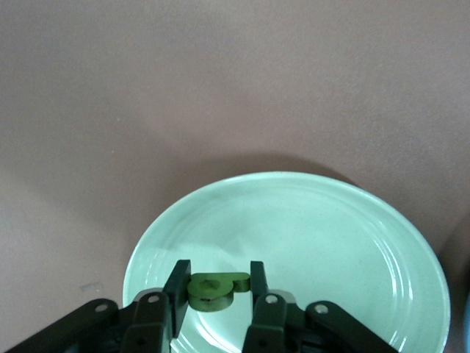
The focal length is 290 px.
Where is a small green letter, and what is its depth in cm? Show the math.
Location: (213, 289)
Opposite edges: (218, 273), (219, 311)
Apparent span = √((219 − 218)² + (311 − 273)²) = 38 px
Physical span ≈ 1.9 cm
Depth = focal length × physical span / apparent span = 290 × 1.9 / 38 = 14.5 cm
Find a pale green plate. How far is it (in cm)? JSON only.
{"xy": [330, 243], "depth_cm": 17.6}
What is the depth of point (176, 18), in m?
0.155
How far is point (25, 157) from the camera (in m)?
0.189
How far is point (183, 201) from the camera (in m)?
0.152
